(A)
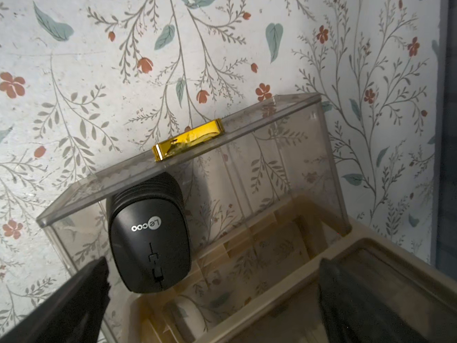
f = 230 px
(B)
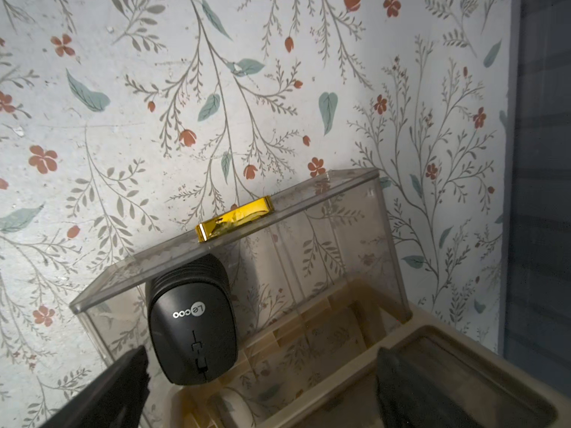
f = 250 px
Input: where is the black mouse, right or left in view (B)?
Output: Left.
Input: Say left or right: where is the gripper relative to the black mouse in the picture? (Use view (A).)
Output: Right.
